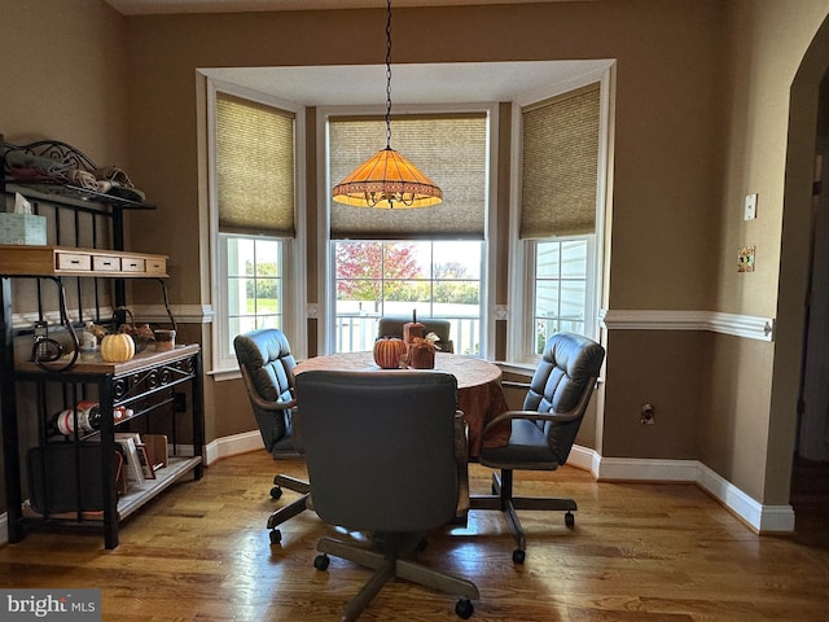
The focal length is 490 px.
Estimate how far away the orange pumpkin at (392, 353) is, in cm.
246.5
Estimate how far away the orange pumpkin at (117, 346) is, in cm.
227.5
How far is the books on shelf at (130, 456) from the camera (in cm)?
245.7
